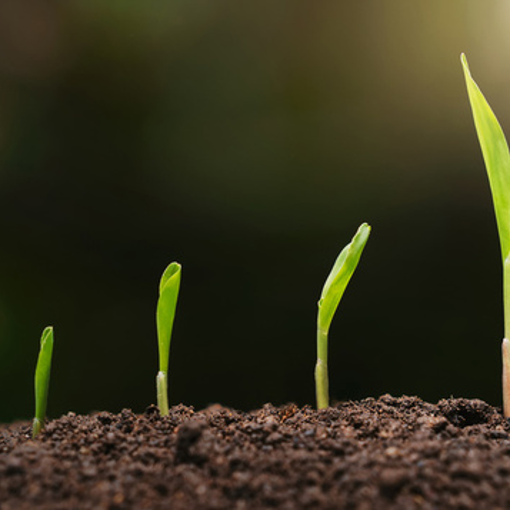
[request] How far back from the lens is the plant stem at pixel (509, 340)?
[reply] around 20.8 cm
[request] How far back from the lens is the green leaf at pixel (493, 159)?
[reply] around 20.6 cm
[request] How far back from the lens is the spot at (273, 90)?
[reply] around 24.8 cm
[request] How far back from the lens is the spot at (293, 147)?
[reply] around 25.2 cm
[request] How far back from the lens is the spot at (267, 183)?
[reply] around 25.4 cm
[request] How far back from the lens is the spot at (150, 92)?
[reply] around 25.0 cm
